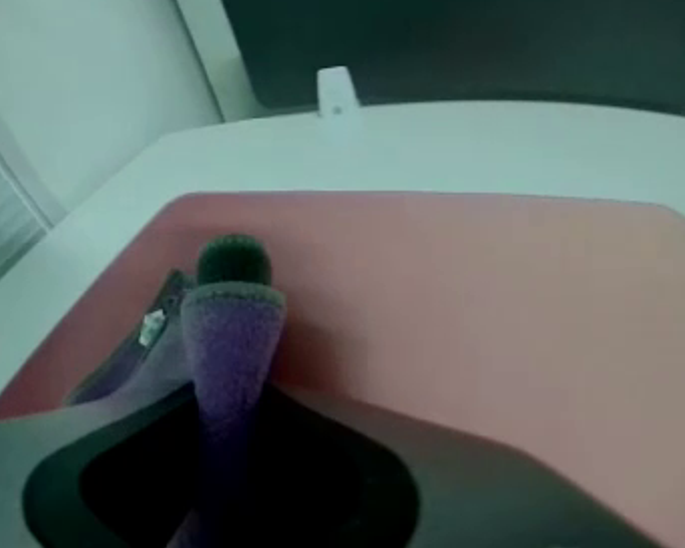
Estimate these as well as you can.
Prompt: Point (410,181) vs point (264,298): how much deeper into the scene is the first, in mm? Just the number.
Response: 155

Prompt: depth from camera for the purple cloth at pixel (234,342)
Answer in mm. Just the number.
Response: 87

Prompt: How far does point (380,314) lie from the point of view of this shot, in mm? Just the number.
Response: 161

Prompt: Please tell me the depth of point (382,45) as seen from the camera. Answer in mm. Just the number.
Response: 286

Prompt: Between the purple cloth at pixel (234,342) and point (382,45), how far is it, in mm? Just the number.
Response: 342

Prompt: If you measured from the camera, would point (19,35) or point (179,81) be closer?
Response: point (19,35)

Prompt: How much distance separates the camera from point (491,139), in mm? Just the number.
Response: 271

